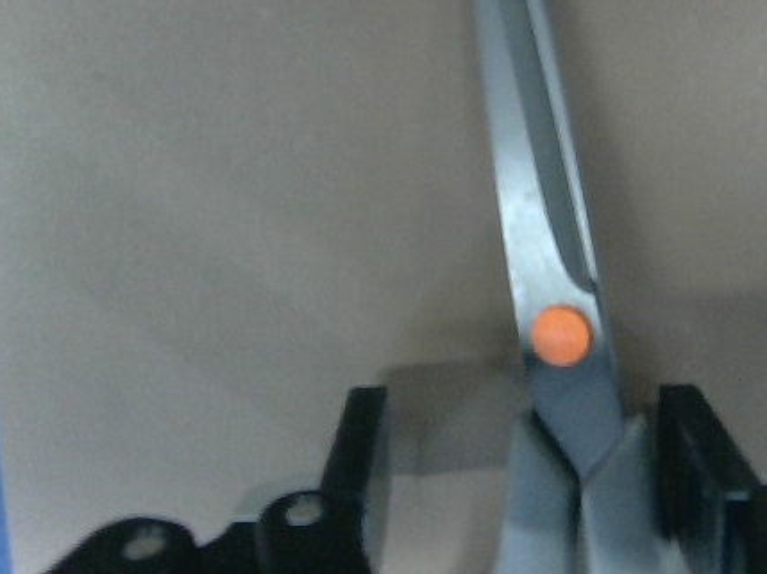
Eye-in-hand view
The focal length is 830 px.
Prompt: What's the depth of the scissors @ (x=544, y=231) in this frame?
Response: 0.14 meters

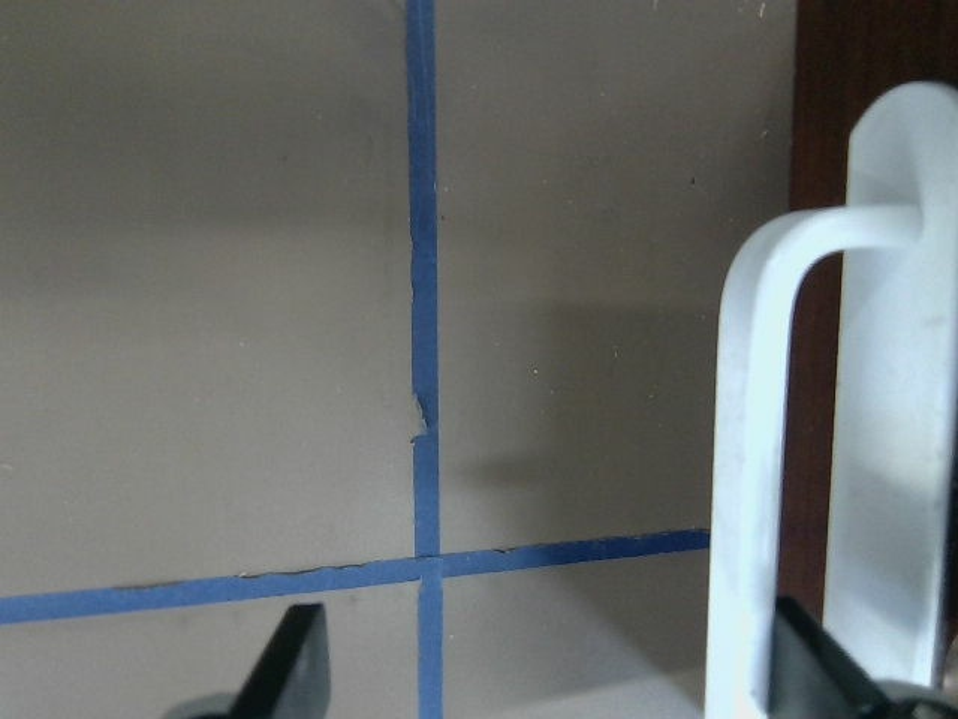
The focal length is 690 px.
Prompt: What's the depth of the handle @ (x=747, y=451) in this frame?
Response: 0.15 meters

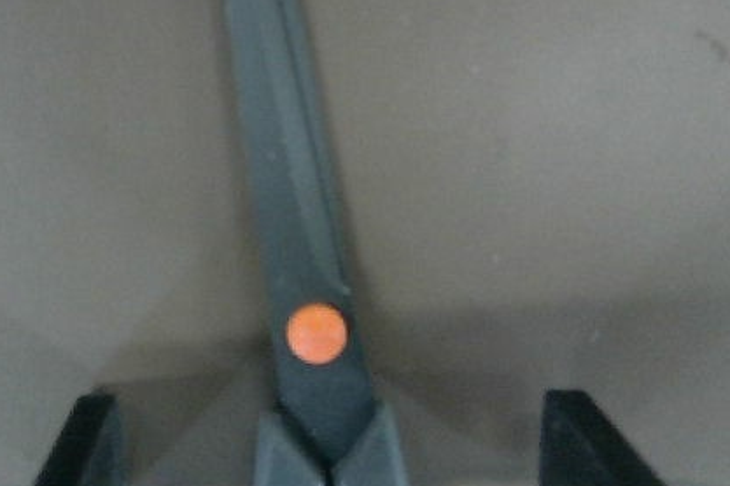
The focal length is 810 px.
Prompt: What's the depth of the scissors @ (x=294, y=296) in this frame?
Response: 0.14 meters

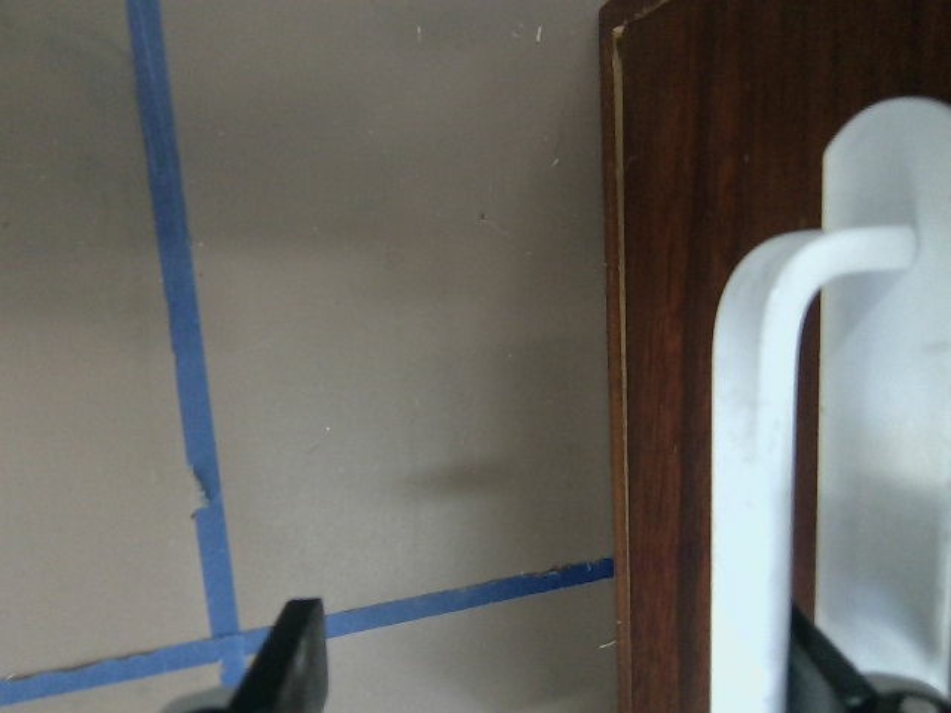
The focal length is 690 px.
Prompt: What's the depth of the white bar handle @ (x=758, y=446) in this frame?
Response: 0.13 meters

